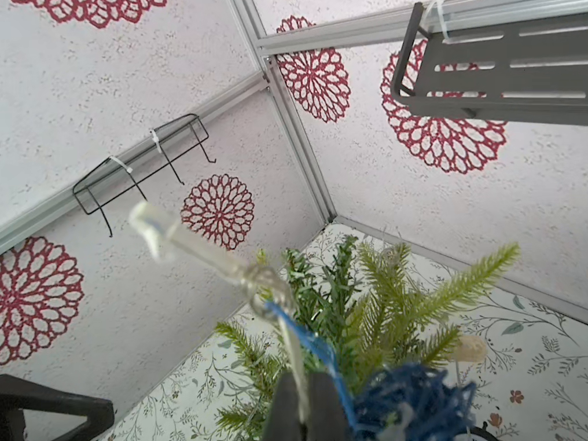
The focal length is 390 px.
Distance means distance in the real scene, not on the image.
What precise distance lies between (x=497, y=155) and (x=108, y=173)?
631 mm

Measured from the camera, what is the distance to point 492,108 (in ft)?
1.244

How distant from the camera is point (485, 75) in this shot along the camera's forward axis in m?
0.398

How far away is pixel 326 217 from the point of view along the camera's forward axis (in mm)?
1009

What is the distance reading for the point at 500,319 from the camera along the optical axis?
0.595 metres

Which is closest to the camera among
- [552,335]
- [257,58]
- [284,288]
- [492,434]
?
[284,288]

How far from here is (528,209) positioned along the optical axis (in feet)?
1.819

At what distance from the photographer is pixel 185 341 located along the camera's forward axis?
88.5 centimetres

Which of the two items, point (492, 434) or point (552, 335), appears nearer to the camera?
point (492, 434)

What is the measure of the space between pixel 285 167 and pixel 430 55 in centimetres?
50.9

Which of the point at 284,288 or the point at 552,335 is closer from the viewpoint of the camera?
the point at 284,288

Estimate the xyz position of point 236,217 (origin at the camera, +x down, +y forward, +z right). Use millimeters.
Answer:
(-11, 882, -128)

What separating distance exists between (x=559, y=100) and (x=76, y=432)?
0.448m

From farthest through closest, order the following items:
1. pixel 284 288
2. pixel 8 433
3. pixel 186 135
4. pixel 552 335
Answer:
pixel 186 135
pixel 552 335
pixel 8 433
pixel 284 288

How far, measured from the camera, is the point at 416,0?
47.9cm

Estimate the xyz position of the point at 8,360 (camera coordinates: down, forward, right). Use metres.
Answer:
(0.216, 0.699, -0.483)

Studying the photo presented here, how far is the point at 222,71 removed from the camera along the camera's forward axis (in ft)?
2.556

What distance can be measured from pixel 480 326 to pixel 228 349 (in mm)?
453

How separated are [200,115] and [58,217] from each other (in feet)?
0.967

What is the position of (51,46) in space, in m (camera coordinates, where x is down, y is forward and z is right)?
(-0.263, 0.610, -0.390)

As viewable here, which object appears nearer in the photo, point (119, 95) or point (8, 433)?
point (8, 433)

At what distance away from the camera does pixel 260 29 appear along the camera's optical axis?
77.0 cm

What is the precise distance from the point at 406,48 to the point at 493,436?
42.7 cm
